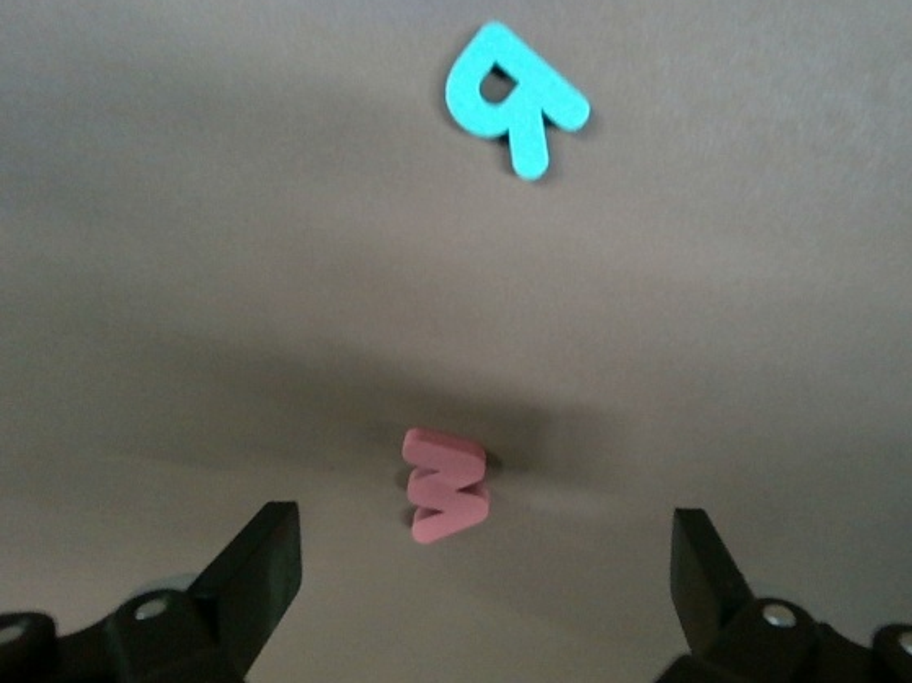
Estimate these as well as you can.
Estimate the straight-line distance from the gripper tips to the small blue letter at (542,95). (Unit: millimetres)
114

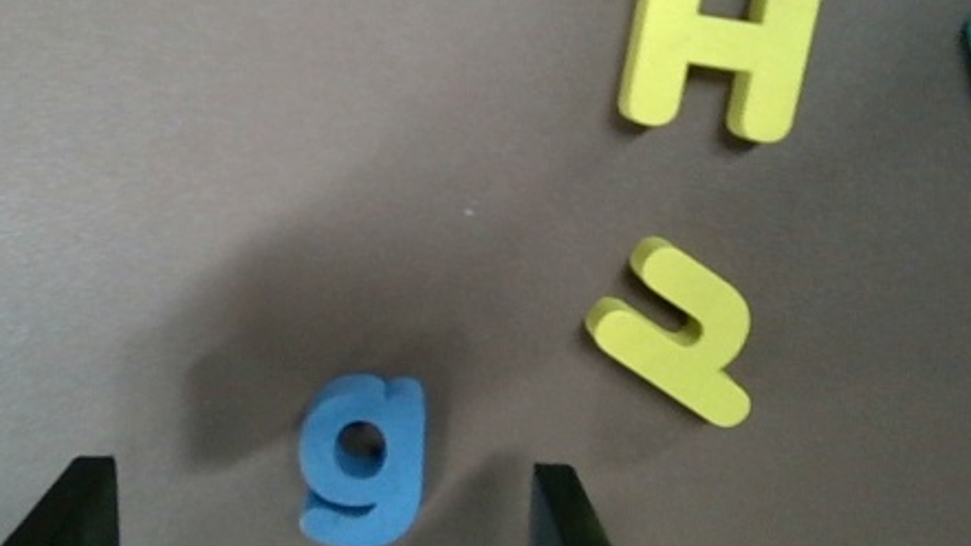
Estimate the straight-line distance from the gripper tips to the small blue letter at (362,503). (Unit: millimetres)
8

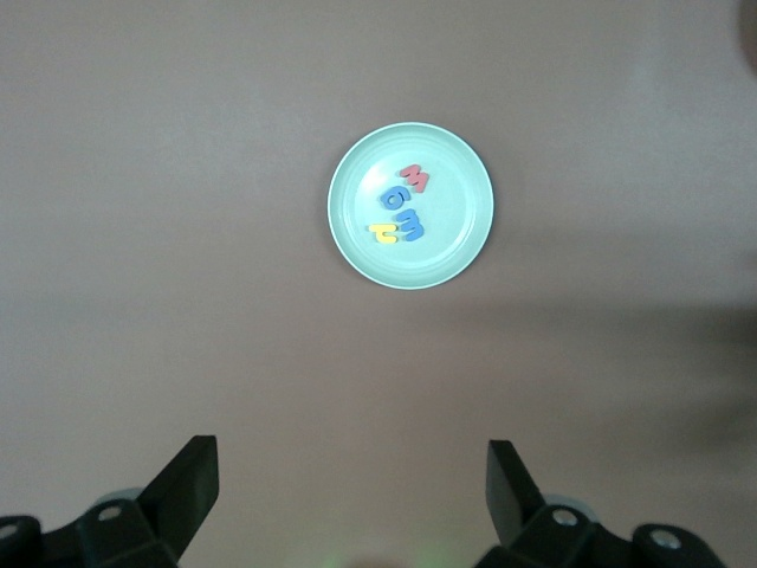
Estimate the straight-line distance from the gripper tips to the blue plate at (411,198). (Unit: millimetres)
444

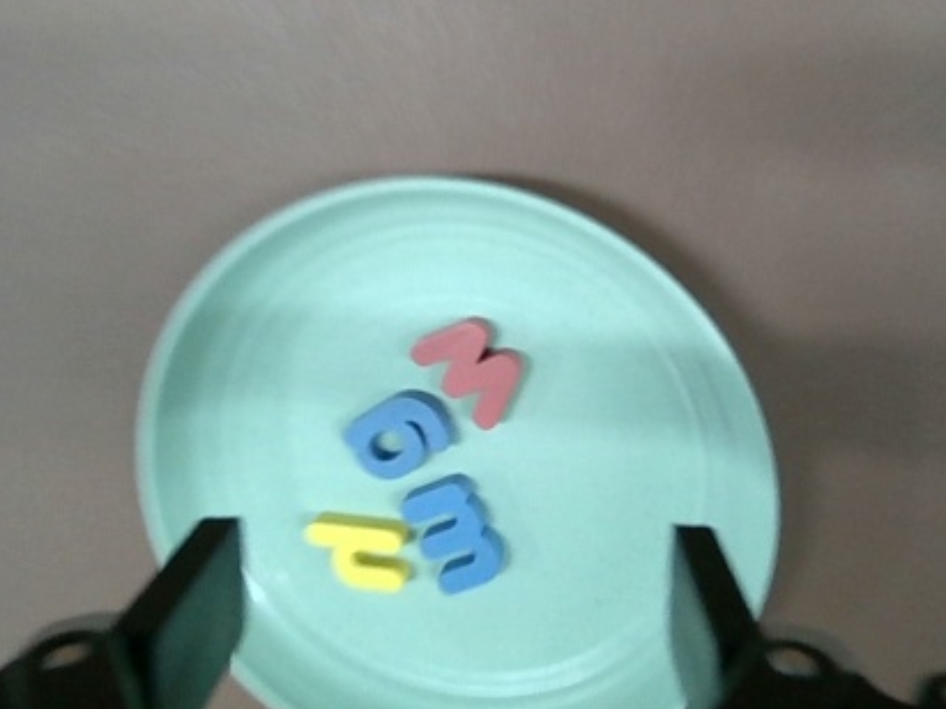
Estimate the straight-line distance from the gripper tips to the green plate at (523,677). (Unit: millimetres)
159

